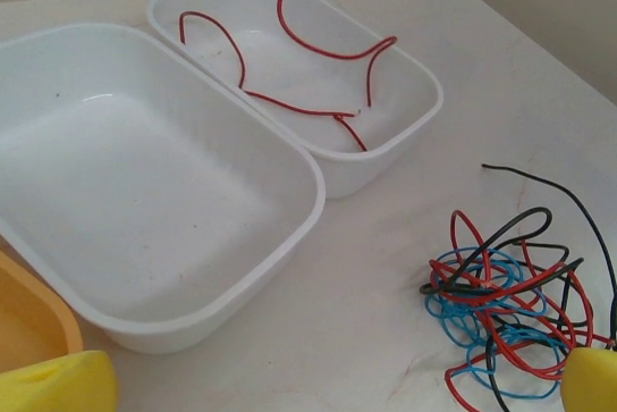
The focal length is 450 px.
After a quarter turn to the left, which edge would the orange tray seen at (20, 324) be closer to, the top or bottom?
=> Bottom
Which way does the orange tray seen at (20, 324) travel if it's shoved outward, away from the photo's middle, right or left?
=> Left
